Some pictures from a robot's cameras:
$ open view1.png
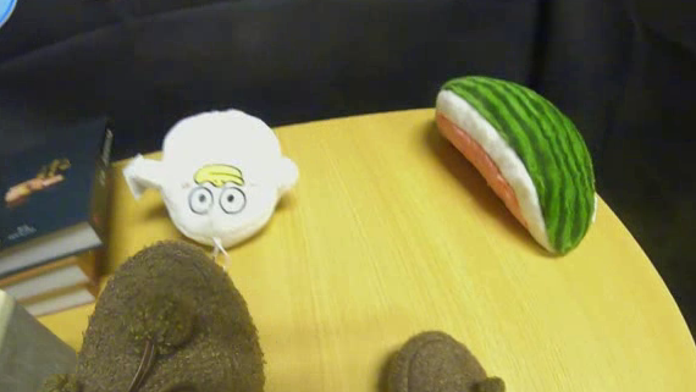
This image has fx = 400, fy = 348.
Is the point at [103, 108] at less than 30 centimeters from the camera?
No.

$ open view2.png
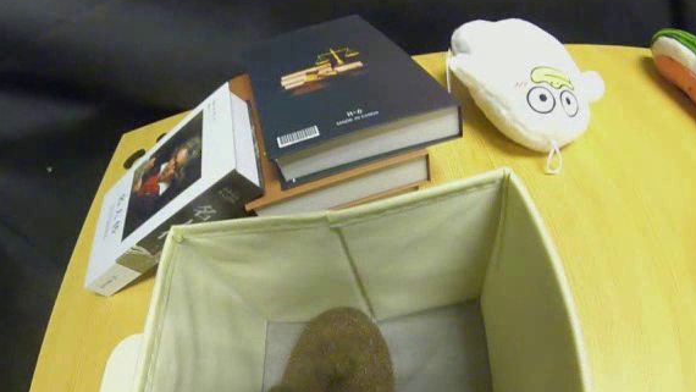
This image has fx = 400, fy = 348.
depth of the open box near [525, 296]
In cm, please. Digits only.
18.5

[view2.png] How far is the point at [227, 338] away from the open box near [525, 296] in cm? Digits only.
18.7

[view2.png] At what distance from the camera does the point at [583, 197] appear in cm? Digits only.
37.3

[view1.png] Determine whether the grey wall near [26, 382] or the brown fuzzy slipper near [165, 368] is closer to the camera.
brown fuzzy slipper

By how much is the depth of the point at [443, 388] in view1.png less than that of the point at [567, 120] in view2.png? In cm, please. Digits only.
12.3

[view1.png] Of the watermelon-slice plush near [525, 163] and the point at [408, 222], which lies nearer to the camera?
watermelon-slice plush near [525, 163]

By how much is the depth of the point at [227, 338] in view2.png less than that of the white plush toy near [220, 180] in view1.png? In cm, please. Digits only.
16.8

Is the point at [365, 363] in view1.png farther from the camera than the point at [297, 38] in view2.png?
No.

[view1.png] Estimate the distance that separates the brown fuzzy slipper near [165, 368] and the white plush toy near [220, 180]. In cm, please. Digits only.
32.0

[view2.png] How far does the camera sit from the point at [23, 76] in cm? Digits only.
54.4

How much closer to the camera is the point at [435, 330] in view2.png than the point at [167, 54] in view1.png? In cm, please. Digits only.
31.6

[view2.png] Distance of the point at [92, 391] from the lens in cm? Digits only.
33.4

